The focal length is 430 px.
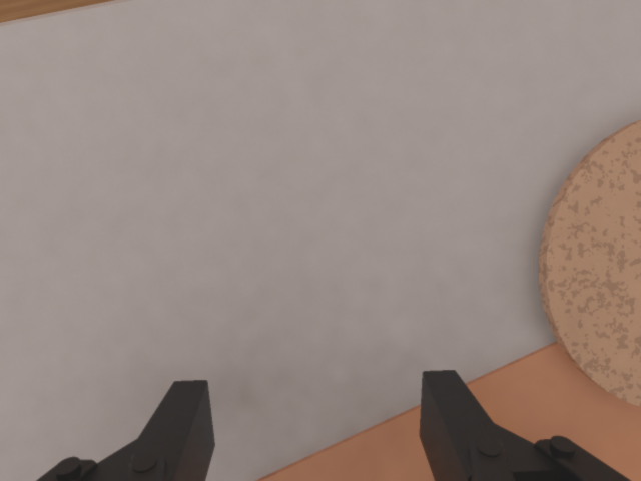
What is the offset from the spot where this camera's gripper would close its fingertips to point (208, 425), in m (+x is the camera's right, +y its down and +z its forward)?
(-0.029, 0.003, -0.004)

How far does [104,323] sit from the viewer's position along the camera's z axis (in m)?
0.13

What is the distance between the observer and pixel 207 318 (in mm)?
130

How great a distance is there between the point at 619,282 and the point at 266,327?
110mm

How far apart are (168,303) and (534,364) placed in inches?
4.55

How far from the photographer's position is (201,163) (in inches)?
5.01

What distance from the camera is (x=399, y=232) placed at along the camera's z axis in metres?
0.13

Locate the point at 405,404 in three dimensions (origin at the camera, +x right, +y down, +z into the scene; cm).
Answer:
(2.7, 5.2, 13.7)

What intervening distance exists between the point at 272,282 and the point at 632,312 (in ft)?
0.37

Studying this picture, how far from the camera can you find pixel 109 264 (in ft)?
0.42

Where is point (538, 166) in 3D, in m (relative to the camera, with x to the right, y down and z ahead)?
(0.068, -0.023, 0.135)

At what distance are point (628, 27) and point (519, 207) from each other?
65 mm

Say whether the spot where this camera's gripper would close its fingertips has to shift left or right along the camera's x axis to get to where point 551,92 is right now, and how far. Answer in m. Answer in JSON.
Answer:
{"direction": "right", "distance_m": 0.072}

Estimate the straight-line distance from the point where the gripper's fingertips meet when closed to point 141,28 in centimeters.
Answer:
11.8

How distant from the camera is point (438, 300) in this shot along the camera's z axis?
0.445 feet

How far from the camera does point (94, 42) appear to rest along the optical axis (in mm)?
123

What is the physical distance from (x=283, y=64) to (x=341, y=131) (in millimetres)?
26

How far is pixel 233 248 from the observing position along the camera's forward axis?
0.425ft

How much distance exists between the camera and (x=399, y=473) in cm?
13.7

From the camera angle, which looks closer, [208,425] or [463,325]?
[208,425]

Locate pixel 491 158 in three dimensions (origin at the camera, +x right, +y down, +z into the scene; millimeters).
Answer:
(53, -25, 134)

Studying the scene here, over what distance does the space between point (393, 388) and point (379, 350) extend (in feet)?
0.04
